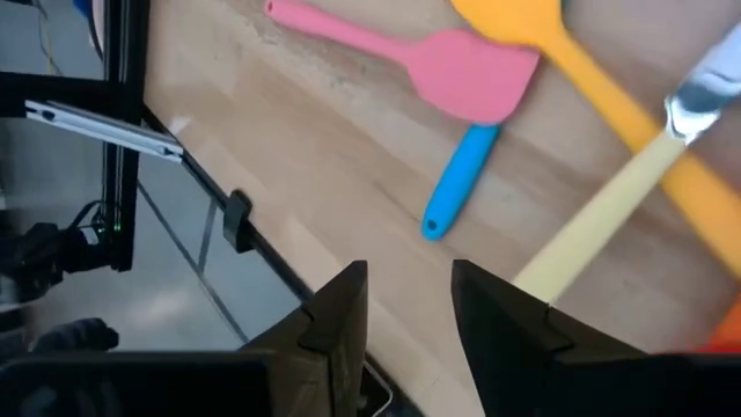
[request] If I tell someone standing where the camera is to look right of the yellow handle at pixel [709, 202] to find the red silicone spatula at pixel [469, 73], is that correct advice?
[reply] No
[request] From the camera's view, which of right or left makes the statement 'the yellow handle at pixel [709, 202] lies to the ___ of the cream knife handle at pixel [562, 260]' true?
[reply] Right
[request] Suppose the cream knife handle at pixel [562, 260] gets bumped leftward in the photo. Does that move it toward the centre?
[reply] Yes
